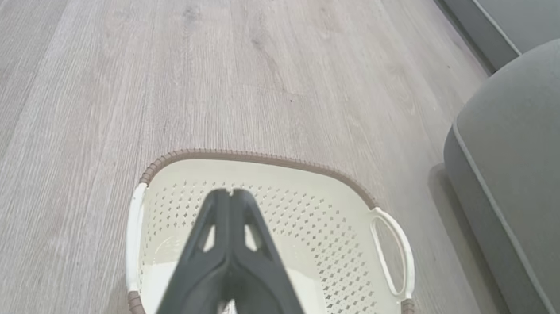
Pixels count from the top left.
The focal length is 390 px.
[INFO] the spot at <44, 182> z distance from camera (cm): 52.5
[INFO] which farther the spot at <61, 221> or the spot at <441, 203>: spot at <441, 203>
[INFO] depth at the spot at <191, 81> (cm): 77.1
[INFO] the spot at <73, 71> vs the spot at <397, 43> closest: spot at <73, 71>
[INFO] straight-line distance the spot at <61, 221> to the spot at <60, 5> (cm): 52.3
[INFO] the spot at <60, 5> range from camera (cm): 77.4
